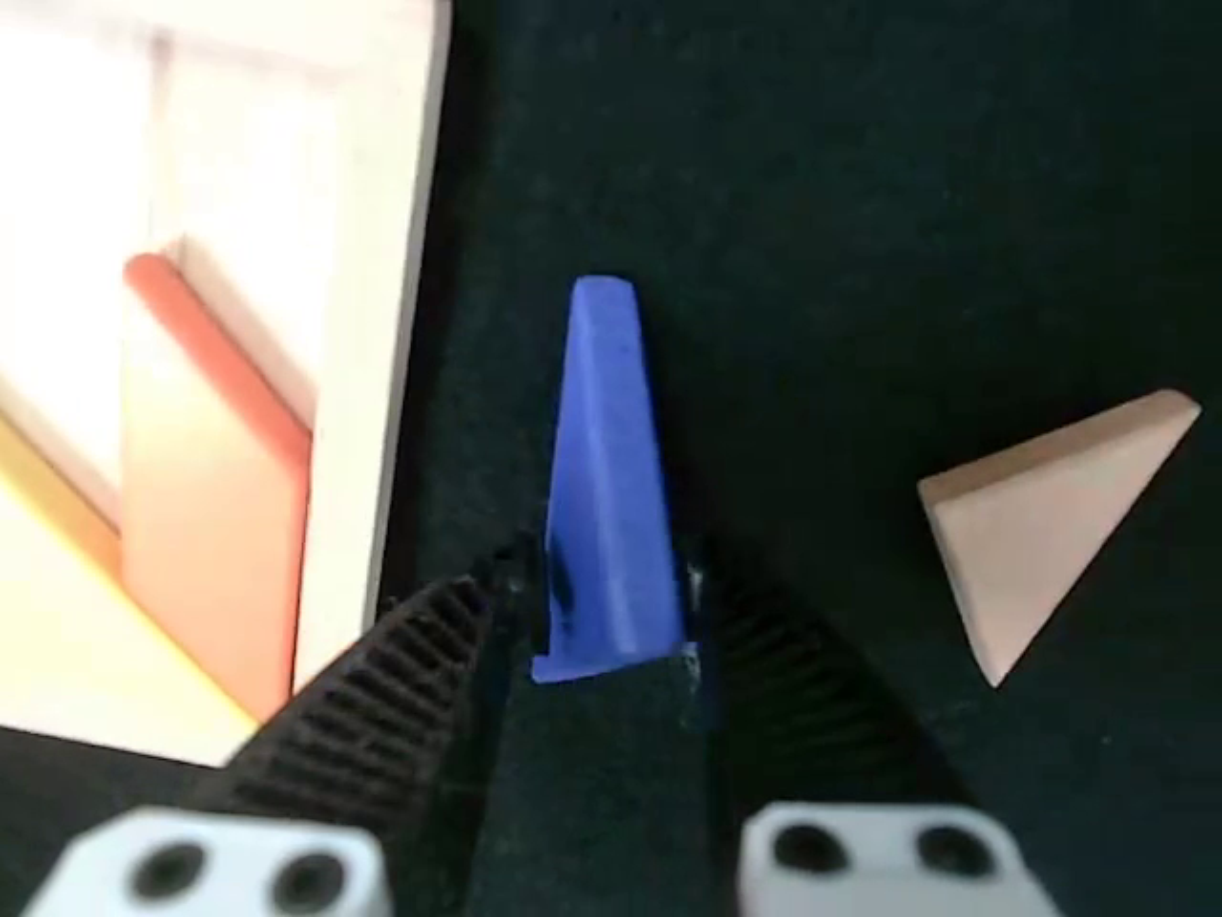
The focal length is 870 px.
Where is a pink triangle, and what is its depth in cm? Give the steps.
Position in the image: (1060, 518)
Edges: (980, 458), (1100, 549)
Apparent size = sqrt((1100 - 980)**2 + (549 - 458)**2) = 151 px
True size ~ 2.0 cm
Depth = focal length * true size / apparent size = 870 * 2.0 / 151 = 11.5 cm
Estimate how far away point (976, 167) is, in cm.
10.7
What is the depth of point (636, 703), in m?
0.143
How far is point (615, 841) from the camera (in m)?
0.157
